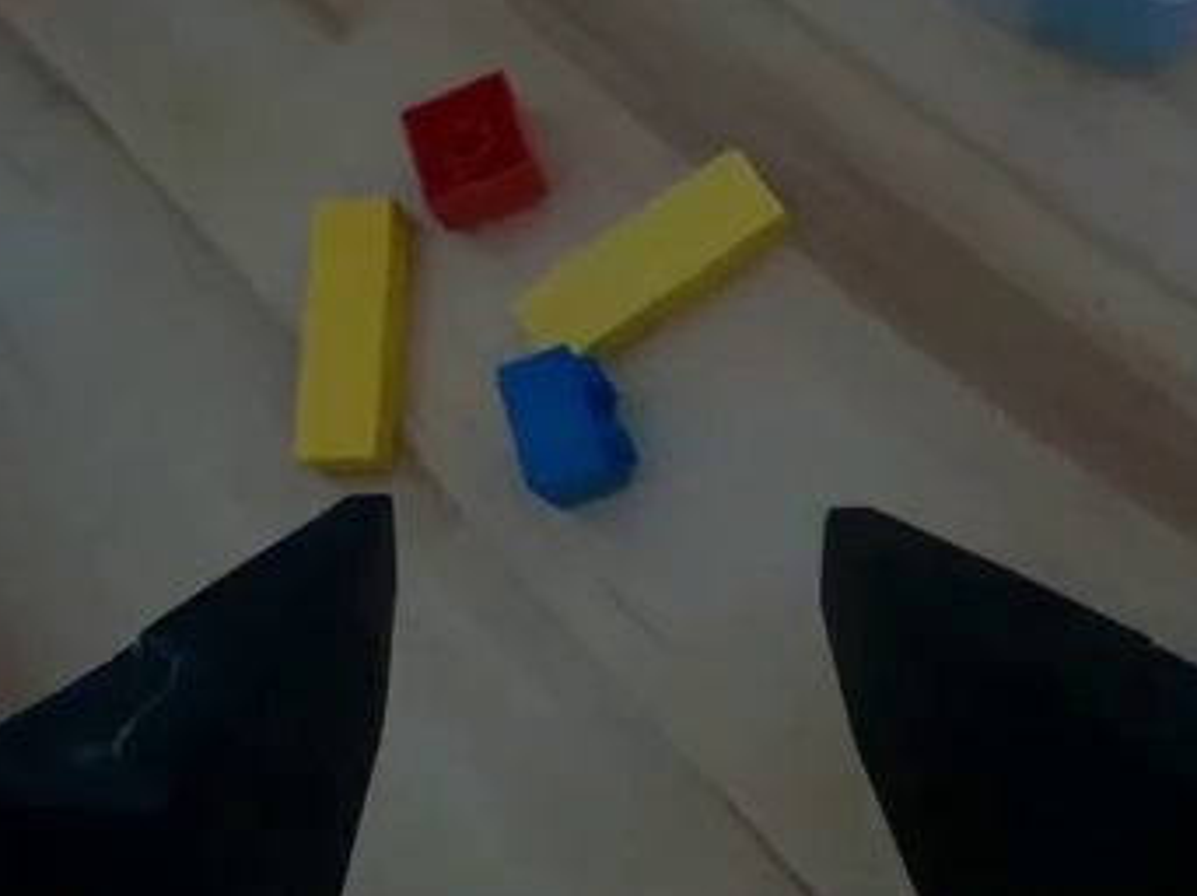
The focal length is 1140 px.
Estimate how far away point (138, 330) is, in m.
0.349
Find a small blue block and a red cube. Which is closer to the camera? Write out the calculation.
Small blue block: pixel (568, 421), depth ~ 26.8 cm
Red cube: pixel (477, 145), depth ~ 31.2 cm
Comparison: 26.8 < 31.2
Closer: small blue block
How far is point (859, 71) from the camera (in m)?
0.307
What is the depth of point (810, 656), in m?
0.269
